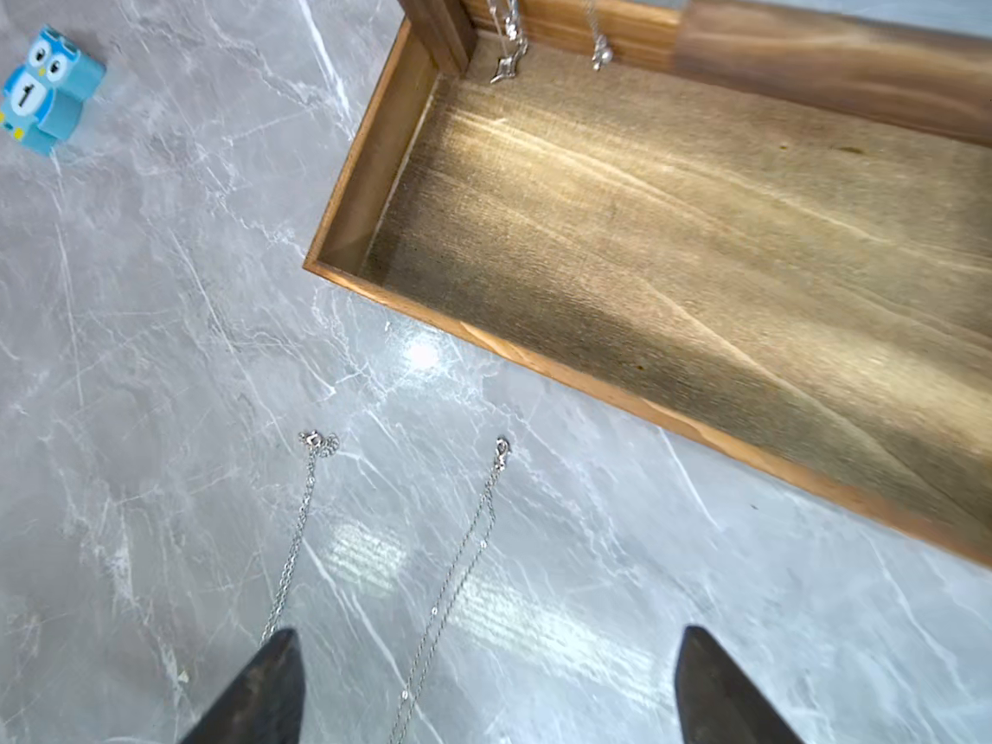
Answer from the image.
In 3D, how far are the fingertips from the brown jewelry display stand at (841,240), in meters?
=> 0.218
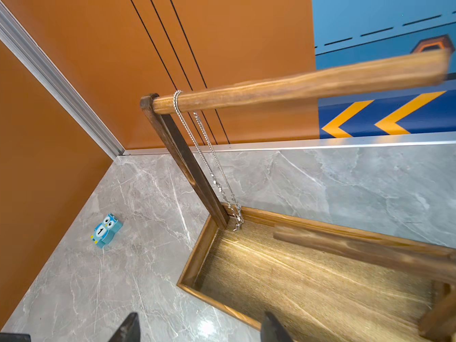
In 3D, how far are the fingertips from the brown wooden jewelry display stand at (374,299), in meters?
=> 0.279
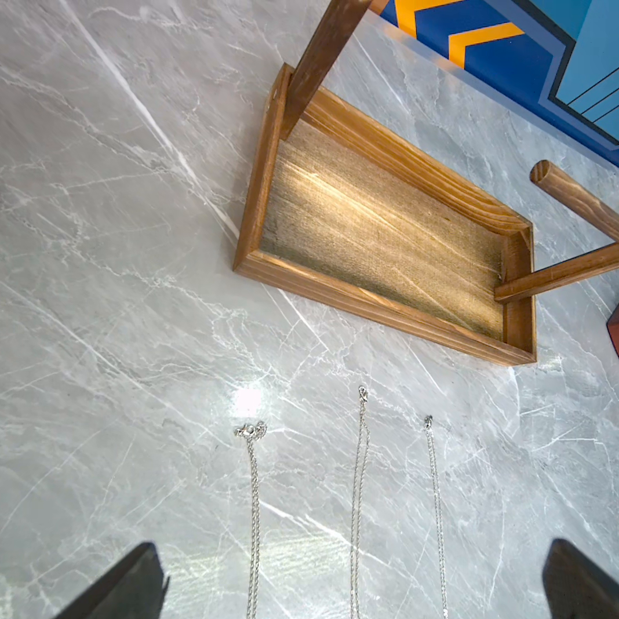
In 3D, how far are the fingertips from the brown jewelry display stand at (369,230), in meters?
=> 0.294
